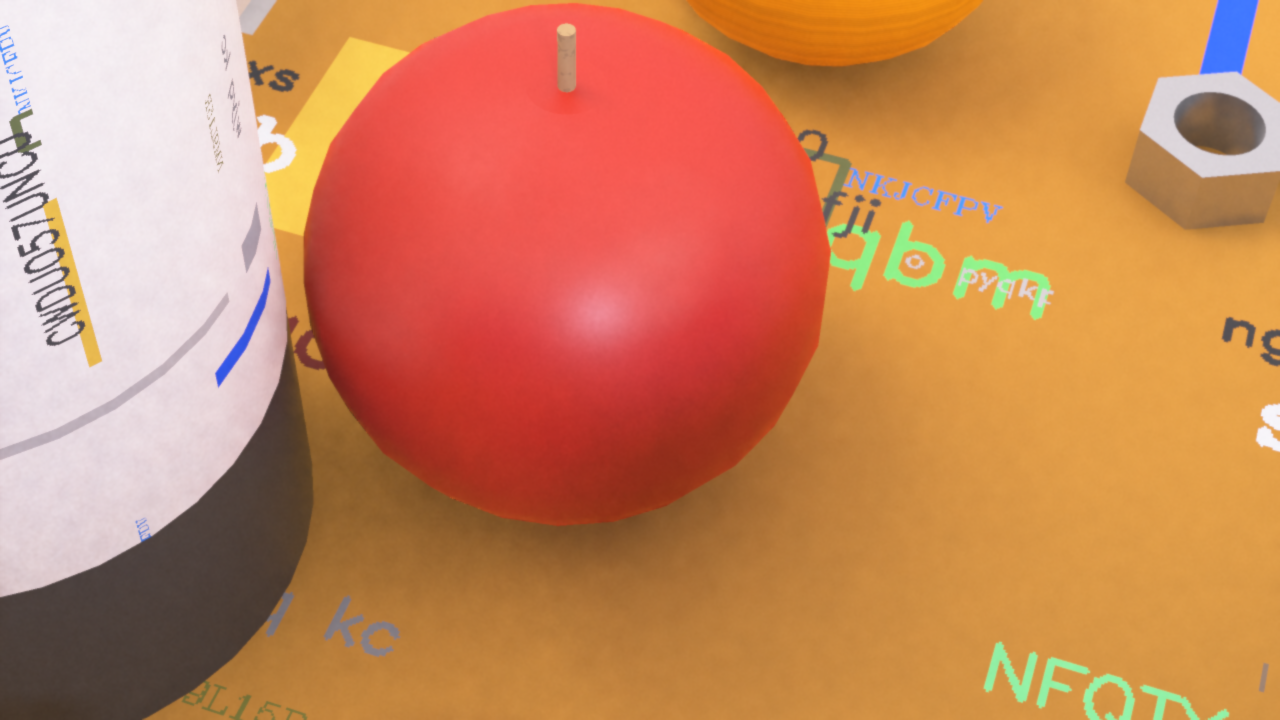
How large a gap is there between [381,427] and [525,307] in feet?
0.114

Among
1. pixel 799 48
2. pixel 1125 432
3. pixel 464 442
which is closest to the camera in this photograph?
pixel 464 442

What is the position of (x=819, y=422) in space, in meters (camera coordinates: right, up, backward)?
(0.030, -0.010, -0.340)

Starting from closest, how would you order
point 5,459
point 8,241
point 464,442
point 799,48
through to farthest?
point 8,241 < point 5,459 < point 464,442 < point 799,48

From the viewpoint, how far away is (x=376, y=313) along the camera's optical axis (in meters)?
0.283

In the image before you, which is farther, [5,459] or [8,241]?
[5,459]

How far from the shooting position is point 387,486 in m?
0.330

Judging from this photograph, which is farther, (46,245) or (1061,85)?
(1061,85)

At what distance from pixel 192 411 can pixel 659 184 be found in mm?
69

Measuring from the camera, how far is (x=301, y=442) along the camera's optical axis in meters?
0.313

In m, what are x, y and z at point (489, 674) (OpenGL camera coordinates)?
(-0.023, -0.047, -0.308)

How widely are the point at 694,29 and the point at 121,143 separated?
191 mm

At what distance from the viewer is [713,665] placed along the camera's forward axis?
31.0cm

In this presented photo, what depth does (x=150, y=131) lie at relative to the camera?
23.2 centimetres

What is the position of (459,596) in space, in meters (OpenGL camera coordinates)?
(-0.028, -0.036, -0.317)

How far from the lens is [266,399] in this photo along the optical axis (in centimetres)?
28.7

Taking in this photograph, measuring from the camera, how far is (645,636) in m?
0.313

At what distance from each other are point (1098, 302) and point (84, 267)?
0.189 meters

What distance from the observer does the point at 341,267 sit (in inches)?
11.30

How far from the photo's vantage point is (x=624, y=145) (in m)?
0.279

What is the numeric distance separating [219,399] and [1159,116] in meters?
0.184

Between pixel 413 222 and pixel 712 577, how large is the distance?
79mm

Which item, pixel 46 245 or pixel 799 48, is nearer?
pixel 46 245
